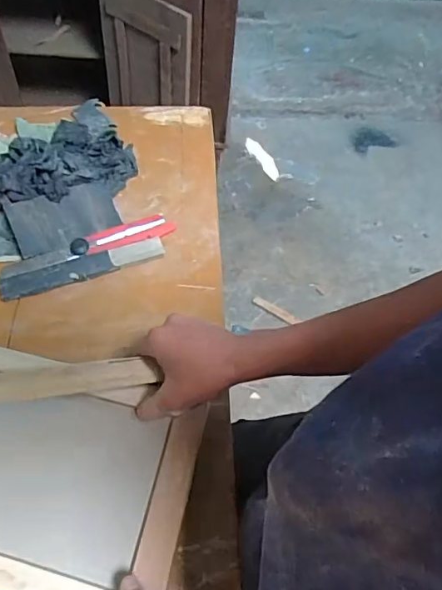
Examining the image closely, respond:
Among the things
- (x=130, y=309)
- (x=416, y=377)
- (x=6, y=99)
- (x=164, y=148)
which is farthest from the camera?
(x=6, y=99)

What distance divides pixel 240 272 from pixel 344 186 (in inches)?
22.38

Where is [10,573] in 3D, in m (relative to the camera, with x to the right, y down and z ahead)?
(-0.180, 0.235, 0.412)

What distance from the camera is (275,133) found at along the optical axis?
1.999 m

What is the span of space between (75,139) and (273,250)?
1.063 meters

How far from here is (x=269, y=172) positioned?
1.866 m

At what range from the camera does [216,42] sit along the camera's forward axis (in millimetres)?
1353

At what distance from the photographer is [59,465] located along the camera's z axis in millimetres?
476

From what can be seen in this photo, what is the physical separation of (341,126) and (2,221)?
68.23 inches

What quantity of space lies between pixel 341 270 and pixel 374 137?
2.268ft

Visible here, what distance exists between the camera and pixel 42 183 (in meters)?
0.618

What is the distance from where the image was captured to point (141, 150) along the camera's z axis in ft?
2.415

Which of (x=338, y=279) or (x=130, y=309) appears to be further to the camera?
(x=338, y=279)

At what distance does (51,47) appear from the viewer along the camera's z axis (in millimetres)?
1405

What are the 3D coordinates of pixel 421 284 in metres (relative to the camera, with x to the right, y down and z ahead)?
(0.159, -0.010, 0.412)

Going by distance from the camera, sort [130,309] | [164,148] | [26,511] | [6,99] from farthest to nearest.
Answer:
[6,99] → [164,148] → [130,309] → [26,511]

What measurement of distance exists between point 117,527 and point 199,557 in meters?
0.079

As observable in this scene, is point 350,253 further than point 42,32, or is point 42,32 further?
point 350,253

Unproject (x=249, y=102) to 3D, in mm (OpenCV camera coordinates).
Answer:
(112, -828, 2106)

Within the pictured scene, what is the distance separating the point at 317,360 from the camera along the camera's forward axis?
427mm

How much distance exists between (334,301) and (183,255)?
1.036 metres

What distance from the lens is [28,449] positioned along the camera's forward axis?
476 millimetres
